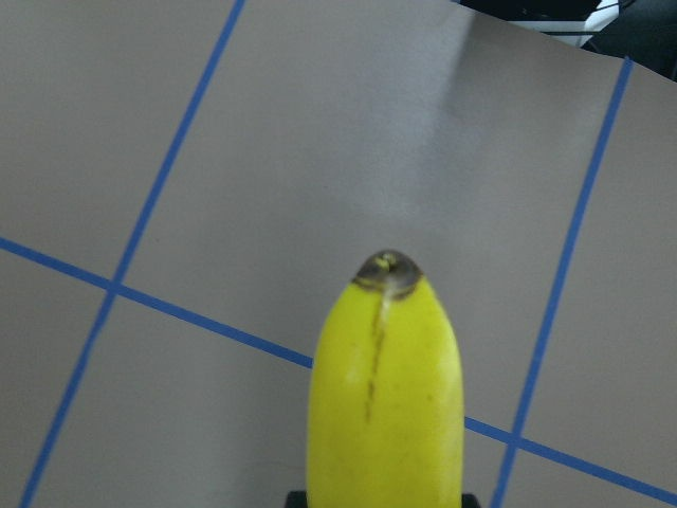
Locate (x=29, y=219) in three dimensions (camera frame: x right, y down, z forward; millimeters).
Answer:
(-320, -34, 502)

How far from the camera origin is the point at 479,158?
0.493 meters

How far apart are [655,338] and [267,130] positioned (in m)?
0.429

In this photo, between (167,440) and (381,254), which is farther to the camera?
(167,440)

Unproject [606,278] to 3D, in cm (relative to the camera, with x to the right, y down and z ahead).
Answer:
(25.7, 2.6, 46.8)

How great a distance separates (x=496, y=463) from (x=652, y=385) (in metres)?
0.162

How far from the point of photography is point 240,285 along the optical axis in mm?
483

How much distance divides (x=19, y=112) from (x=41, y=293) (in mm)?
200

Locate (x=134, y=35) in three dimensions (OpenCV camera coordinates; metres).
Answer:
(-0.222, -0.236, 0.531)

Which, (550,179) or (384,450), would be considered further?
(550,179)

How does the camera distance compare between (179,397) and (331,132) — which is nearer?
(179,397)

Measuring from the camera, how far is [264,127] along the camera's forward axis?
0.508 m

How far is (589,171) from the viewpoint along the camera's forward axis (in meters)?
0.485

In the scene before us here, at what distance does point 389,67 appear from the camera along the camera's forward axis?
512 millimetres

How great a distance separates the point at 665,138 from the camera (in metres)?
0.488

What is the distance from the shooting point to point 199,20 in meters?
0.530

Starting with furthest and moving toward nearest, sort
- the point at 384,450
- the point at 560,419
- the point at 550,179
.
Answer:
the point at 550,179 > the point at 560,419 > the point at 384,450

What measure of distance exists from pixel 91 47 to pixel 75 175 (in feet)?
0.477

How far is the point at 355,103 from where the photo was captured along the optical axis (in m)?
0.508

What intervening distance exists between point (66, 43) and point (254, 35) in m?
0.208

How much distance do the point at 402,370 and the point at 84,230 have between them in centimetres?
47.6

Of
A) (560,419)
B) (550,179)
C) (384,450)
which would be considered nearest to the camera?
(384,450)

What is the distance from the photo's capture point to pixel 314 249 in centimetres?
48.5
